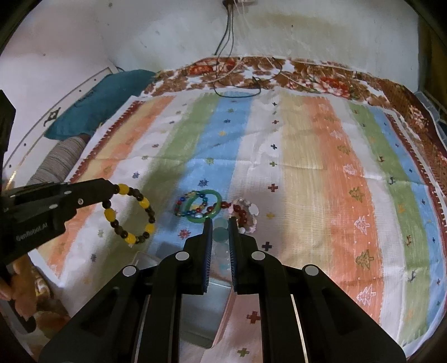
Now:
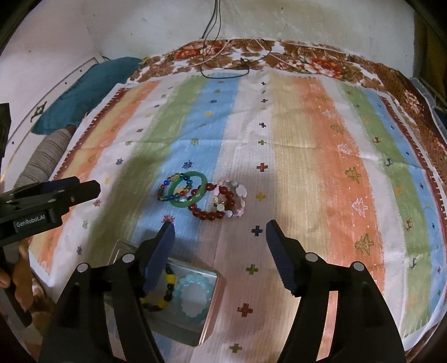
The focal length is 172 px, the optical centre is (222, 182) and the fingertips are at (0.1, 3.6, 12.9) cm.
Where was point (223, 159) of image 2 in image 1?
[236, 179]
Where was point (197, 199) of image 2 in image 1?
[212, 216]
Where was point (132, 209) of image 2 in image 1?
[149, 222]
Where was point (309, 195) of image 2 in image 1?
[315, 215]
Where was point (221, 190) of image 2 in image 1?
[235, 208]
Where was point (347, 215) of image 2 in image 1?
[349, 233]
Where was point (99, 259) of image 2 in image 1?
[112, 269]
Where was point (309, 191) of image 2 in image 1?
[315, 211]
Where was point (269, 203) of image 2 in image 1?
[278, 222]
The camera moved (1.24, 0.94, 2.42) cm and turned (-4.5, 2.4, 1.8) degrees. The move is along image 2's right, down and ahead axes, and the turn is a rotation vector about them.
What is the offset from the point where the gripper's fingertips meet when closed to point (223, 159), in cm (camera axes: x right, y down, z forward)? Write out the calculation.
Same point in image 1: (236, 179)
Lens distortion: small
Corrected for the turn = (236, 179) rotated by (4.5, -2.4, -1.8) degrees = (228, 165)
Shift in y = 165 − 159 = 6 px, too small to triangulate
Depth ≈ 32.3 cm
Right of the camera ≈ 0.0 cm
Down from the camera ≈ -4.4 cm
Offset = (right, down, depth) − fingertips = (0.0, -4.4, 32.3) − (0.1, 3.6, 12.9) = (-0.1, -8.0, 19.4) cm
Between the fingers? no
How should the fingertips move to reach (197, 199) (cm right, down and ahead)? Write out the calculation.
Same point in image 1: (212, 216)
Lens distortion: small
Corrected for the turn = (212, 216) rotated by (4.5, -2.4, -1.8) degrees = (206, 203)
Shift in x = 206 − 197 = 9 px, too small to triangulate
Depth ≈ 28.2 cm
Right of the camera = (x − centre x) × depth ÷ focal length = (197 − 222) × 28.2 ÷ 172 = -4.1 cm
Down from the camera = (y − centre y) × depth ÷ focal length = (199 − 182) × 28.2 ÷ 172 = 2.8 cm
Offset = (right, down, depth) − fingertips = (-4.1, 2.8, 28.2) − (0.1, 3.6, 12.9) = (-4.2, -0.8, 15.3) cm
Between the fingers? no
